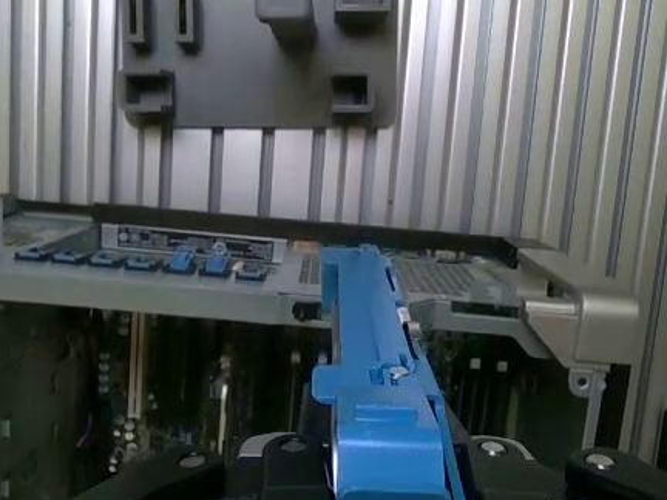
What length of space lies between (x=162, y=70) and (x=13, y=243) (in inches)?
6.10

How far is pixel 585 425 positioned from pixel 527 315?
7.3cm

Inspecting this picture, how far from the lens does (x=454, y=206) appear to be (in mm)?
478

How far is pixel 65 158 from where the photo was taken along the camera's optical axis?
1.515ft

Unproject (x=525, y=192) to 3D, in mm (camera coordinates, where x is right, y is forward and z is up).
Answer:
(150, 479, 46)

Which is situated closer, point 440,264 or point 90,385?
point 440,264

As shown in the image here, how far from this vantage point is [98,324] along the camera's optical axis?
0.462m

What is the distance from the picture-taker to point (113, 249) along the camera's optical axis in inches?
18.13

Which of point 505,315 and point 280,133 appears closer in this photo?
point 505,315

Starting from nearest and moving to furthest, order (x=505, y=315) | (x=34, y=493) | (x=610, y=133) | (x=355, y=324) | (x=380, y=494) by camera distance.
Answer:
(x=380, y=494), (x=355, y=324), (x=505, y=315), (x=34, y=493), (x=610, y=133)

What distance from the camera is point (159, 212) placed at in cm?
46.3

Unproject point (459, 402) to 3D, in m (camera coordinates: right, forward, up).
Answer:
(0.098, 0.485, -0.118)

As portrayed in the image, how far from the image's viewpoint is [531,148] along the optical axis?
0.474 meters

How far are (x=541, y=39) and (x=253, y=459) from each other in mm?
434

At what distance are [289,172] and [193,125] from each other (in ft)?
0.265

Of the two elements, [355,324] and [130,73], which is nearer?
[355,324]

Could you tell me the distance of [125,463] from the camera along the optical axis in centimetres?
48.7

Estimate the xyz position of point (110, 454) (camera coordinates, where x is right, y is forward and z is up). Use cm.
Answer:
(-17.6, 48.5, -16.1)

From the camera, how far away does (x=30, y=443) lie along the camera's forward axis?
0.393 meters

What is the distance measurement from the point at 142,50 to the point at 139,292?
0.219 meters

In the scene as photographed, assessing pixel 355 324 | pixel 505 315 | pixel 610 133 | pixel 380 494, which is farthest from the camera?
pixel 610 133

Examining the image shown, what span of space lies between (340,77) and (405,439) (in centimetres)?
36.4

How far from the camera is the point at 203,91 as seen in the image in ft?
1.488
